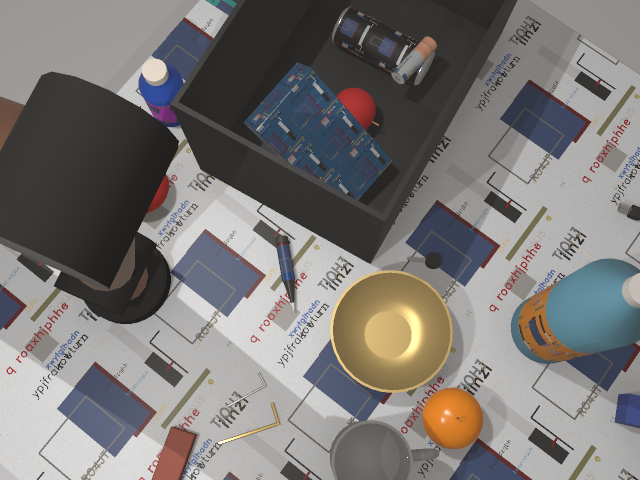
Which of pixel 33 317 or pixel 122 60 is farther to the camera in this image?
pixel 122 60

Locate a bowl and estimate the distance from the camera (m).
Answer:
(391, 331), 0.983 m

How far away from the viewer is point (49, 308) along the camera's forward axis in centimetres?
99.2

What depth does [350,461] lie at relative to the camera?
0.947 meters

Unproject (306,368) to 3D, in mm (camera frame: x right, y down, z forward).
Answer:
(-17, 162, 976)

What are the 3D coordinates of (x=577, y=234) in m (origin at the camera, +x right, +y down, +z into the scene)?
(0.339, -0.007, 1.017)

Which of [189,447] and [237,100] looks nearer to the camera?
[189,447]

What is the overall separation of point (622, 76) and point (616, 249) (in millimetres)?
247

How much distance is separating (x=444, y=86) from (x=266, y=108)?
0.288 metres

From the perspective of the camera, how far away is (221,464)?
3.114ft

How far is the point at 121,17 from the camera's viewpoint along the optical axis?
1918 mm

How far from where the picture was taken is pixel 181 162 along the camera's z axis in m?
1.038

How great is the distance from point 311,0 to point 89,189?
29.98 inches

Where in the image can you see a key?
[428,260]

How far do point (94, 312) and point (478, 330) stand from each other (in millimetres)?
484

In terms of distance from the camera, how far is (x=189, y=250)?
101.0 centimetres

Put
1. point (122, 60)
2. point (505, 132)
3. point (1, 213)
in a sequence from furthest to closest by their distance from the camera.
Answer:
point (122, 60) > point (505, 132) > point (1, 213)

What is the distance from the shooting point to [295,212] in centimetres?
96.7

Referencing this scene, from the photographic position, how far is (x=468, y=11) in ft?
3.497
